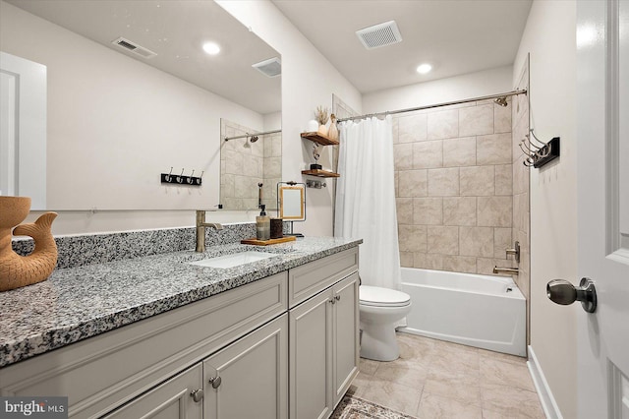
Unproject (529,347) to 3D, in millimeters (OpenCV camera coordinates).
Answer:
(1577, 1014, 2213)

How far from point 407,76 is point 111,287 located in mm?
3253

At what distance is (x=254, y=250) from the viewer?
1.59 m

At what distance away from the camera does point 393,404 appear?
1.75 m

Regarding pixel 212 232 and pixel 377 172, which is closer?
pixel 212 232

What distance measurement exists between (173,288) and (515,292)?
2752 millimetres

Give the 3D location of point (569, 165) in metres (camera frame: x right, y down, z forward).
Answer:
(1.12, -0.19, 1.33)

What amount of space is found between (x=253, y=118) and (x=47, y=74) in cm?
104

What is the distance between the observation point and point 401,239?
3.46 meters

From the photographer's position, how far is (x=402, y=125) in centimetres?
344

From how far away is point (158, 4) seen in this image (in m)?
1.36

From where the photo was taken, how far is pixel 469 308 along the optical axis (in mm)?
2498

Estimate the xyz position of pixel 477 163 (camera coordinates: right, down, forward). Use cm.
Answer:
(167, -47, 309)

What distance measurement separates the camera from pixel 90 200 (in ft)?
3.70

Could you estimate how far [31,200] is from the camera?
0.97m

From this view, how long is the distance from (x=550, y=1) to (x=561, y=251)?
1.33m

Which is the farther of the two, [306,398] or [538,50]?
[538,50]

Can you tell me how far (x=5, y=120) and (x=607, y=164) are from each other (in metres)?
1.49

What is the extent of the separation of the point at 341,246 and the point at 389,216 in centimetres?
118

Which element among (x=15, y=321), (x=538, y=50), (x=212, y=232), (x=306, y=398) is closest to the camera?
(x=15, y=321)

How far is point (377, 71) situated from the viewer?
10.1 feet

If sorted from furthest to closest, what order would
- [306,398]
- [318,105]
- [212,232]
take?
[318,105]
[212,232]
[306,398]

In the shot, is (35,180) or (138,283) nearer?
(138,283)
